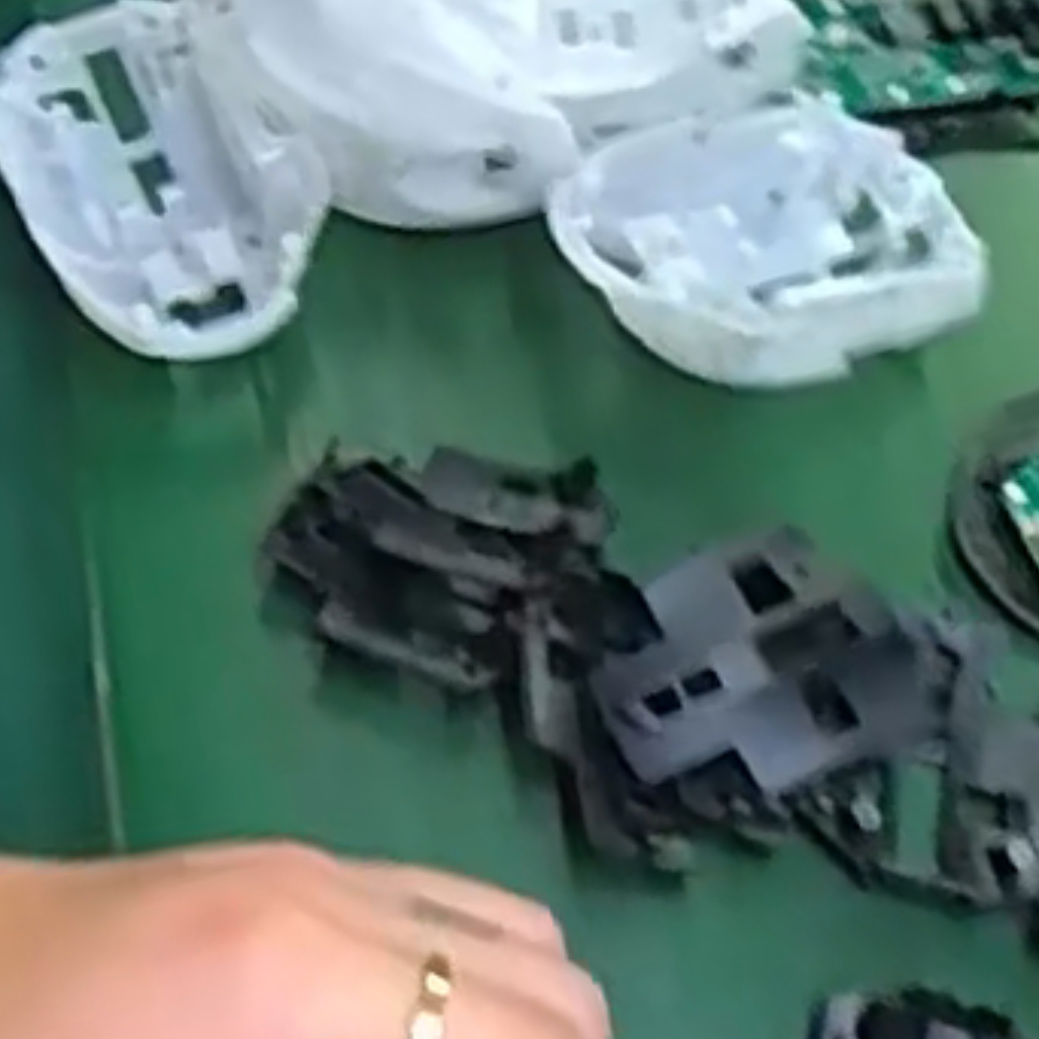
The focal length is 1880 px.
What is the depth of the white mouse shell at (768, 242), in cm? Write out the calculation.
Edges: (552, 242), (982, 242)
Real size ≈ 10.6 cm
Size in pixels = 982 − 552 = 430 px
Distance = focal length × real size / size in pixels = 1880 × 10.6 / 430 = 46.3 cm
